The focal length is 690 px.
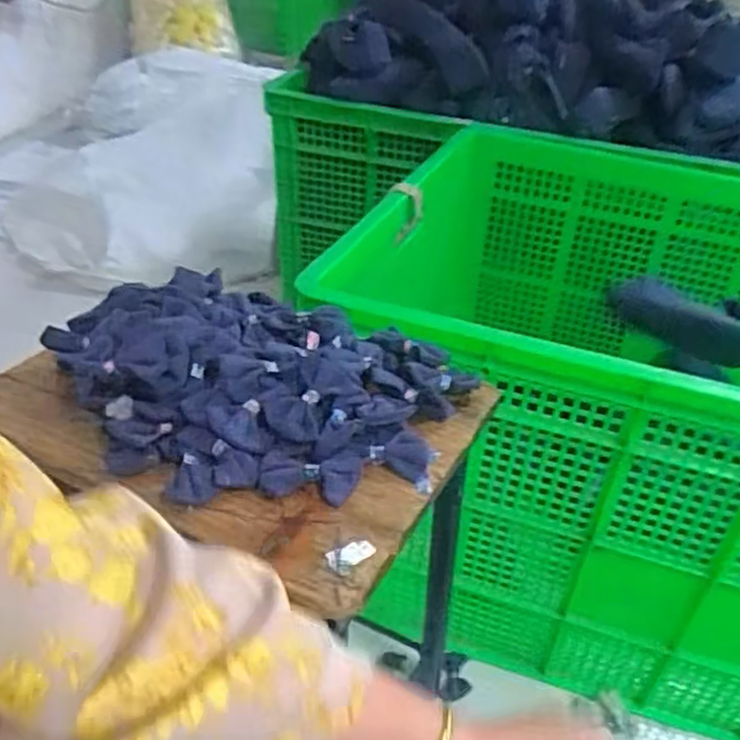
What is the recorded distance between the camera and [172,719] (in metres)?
0.308

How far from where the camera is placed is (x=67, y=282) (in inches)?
75.82

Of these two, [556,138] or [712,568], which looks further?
[556,138]

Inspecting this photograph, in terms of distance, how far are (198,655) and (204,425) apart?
0.799ft

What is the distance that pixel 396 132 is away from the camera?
1.362 meters

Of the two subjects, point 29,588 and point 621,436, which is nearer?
point 29,588

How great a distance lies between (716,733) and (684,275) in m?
0.783

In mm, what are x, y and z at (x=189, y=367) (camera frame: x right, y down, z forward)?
(-135, 1, 542)

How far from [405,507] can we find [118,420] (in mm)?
223

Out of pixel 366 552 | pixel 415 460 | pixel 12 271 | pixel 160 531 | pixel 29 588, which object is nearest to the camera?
pixel 29 588

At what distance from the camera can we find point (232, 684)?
312 millimetres

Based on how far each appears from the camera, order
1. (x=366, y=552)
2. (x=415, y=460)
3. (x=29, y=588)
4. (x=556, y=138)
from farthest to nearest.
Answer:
(x=556, y=138) > (x=415, y=460) > (x=366, y=552) > (x=29, y=588)

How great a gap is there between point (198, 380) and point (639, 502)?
487mm

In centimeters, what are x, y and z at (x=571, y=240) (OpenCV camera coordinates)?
(37.9, -23.6, 131.2)

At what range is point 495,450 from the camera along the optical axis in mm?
773

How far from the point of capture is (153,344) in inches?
21.17

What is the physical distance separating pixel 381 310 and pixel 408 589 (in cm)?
42.5

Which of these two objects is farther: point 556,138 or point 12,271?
point 12,271

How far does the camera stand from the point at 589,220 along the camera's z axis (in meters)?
1.273

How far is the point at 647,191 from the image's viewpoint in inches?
47.32

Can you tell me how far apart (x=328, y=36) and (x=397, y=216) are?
2.098 ft

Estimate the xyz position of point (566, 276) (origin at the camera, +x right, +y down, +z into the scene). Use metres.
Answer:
(0.382, -0.176, 1.354)

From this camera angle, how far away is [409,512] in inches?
19.87
